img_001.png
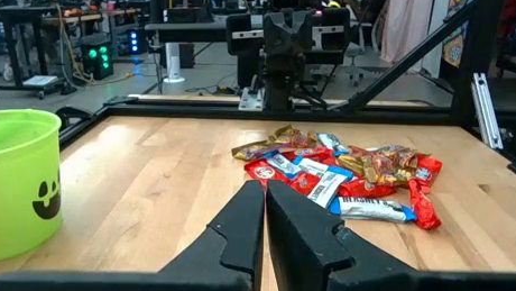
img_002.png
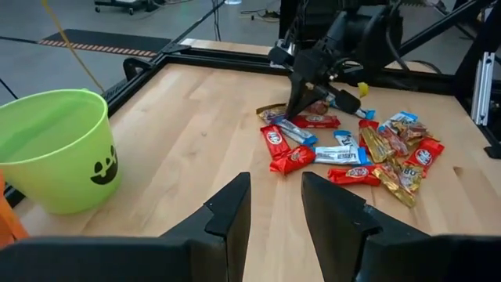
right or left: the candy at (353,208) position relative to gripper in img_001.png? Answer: Right.
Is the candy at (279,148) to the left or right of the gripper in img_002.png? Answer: Right.
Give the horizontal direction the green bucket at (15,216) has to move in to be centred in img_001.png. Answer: Right.
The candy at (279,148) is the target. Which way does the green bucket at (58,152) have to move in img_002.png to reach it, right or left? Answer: Right.
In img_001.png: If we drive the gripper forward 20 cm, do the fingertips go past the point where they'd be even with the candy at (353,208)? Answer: No.
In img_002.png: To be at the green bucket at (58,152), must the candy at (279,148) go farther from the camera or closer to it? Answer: Closer.
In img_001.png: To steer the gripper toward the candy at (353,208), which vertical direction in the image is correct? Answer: Down.
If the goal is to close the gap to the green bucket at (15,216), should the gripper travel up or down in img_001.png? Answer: Down.
